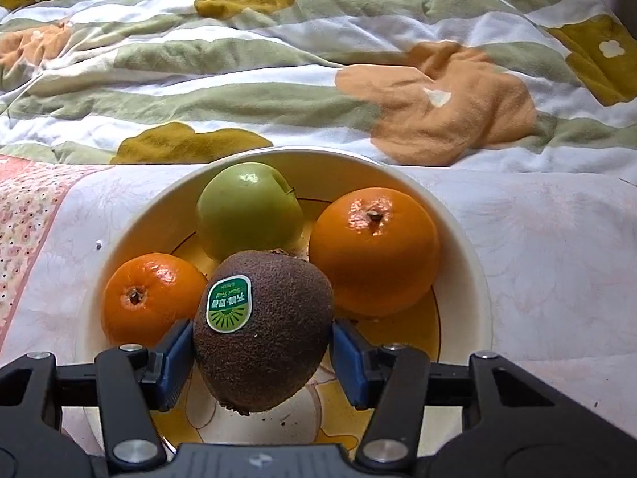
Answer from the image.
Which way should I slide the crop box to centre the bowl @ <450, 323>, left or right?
right

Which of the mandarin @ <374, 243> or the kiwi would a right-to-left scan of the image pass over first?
the mandarin

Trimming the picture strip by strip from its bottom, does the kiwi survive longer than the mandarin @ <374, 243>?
no

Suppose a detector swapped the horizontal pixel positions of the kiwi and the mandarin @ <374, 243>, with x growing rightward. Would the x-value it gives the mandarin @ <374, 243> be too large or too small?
too small

